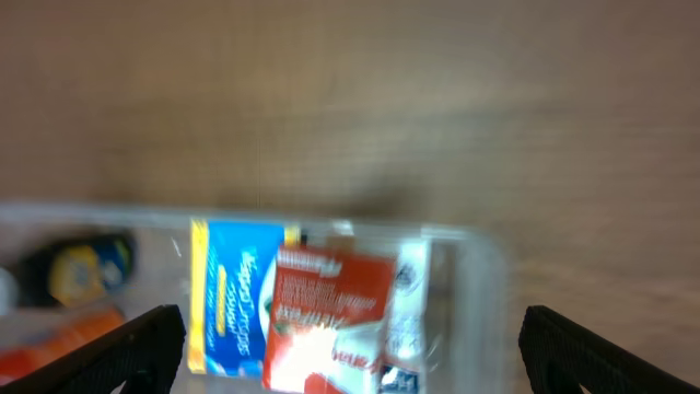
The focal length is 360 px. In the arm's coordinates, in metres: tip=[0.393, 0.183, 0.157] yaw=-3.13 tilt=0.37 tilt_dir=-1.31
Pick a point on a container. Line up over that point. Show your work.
Container: at (467, 344)
Where the gripper would land: (363, 252)
Gap right in the image ≈ 0.071 m
Gap up in the image ≈ -0.083 m
Image right, in the arm's axes = (cos(yaw), sin(yaw)) = (cos(-3.13), sin(-3.13)) = (-1.000, -0.012)
Image up, in the arm's axes = (-sin(yaw), cos(yaw)) = (0.012, -1.000)
Move = gap right × image right + gap up × image up = 0.071 × (-1.000, -0.012) + (-0.083) × (0.012, -1.000) = (-0.072, 0.082) m
Goal = tip + move = (0.393, 0.183) + (-0.072, 0.082) = (0.321, 0.265) m
Distance to move = √((-0.072)² + 0.082²) = 0.109 m
Already lined up (within 0.02 m)? 0.109 ≥ 0.02, so no
